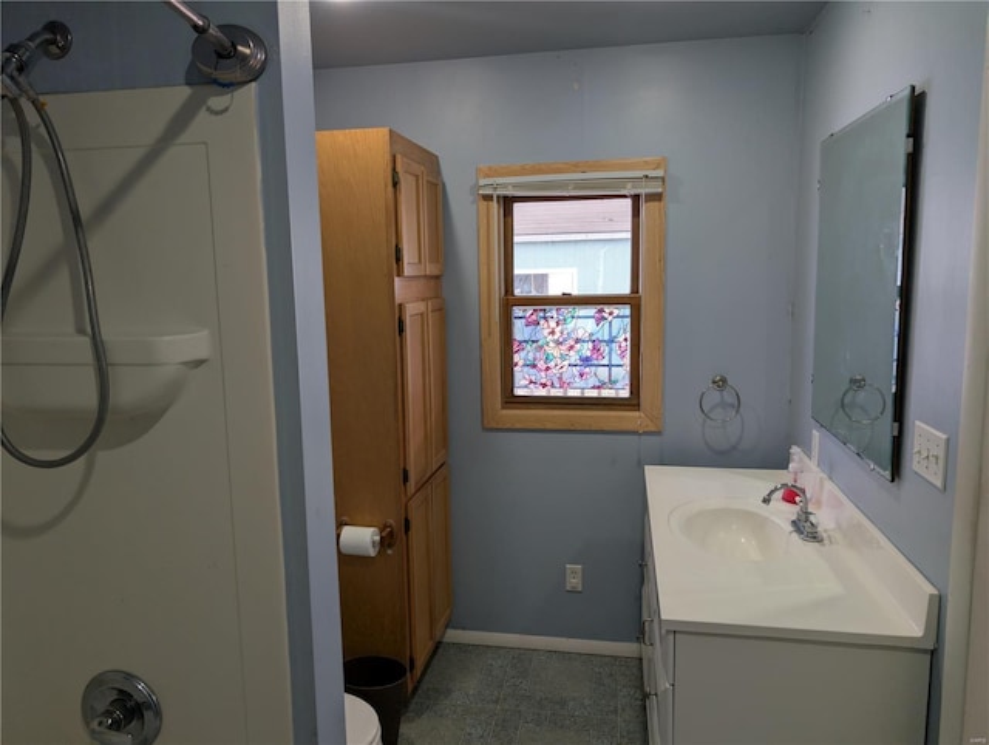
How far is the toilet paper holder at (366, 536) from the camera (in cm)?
236.5
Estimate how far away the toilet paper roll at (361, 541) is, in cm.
195.2
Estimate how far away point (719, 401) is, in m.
2.752
